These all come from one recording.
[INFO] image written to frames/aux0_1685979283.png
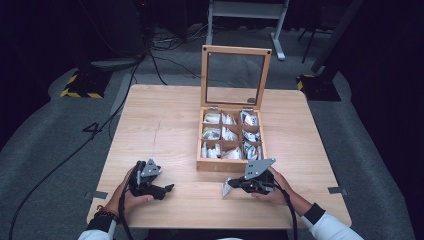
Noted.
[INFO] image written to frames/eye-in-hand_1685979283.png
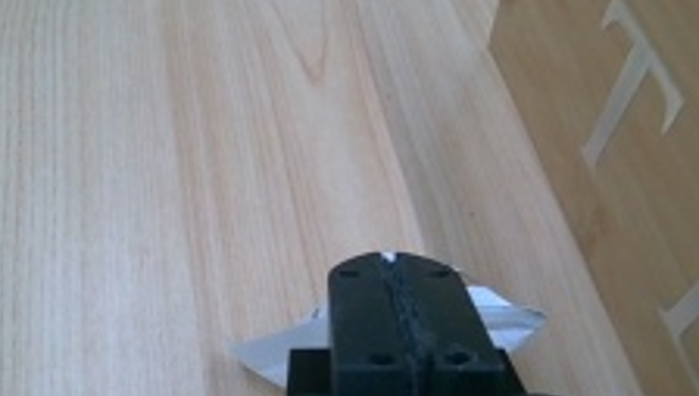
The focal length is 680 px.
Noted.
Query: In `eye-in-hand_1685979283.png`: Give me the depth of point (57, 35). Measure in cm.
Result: Roughly 20.9 cm from the viewpoint.
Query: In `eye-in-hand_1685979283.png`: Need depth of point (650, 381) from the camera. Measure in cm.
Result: Somewhere near 14.3 cm.
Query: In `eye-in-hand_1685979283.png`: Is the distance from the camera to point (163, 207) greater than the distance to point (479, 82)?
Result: No
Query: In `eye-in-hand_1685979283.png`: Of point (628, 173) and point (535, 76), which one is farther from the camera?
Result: Point (535, 76) lies farther out.
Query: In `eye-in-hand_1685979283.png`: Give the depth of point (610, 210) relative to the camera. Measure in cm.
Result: The depth is 15.4 cm.
